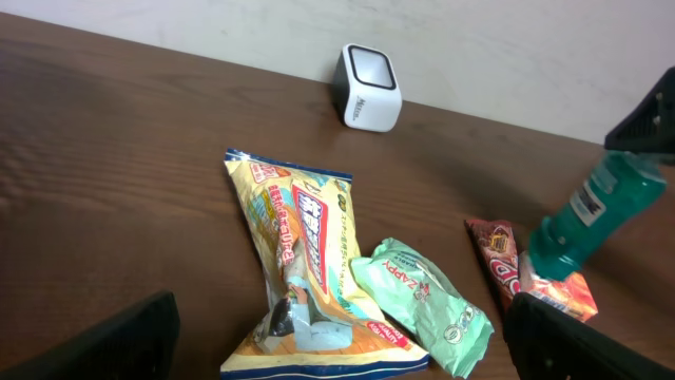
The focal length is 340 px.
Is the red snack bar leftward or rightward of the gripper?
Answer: Right.
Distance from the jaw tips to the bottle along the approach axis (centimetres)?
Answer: 19.0 cm.
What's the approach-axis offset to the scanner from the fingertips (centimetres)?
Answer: 43.9 cm.
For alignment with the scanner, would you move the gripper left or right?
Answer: Right.
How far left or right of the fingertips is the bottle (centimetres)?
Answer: Right: 22.2 cm.
